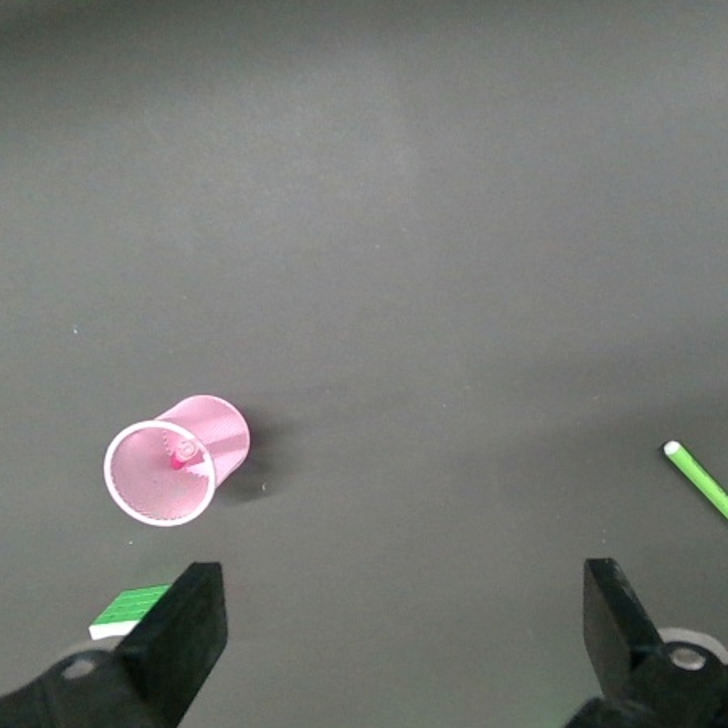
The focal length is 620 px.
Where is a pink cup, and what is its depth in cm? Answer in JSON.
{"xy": [168, 463], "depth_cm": 56.9}
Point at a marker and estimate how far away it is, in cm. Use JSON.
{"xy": [676, 453], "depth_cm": 56.9}
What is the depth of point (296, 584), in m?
0.620
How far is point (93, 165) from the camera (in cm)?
53.6
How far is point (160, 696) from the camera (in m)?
0.119
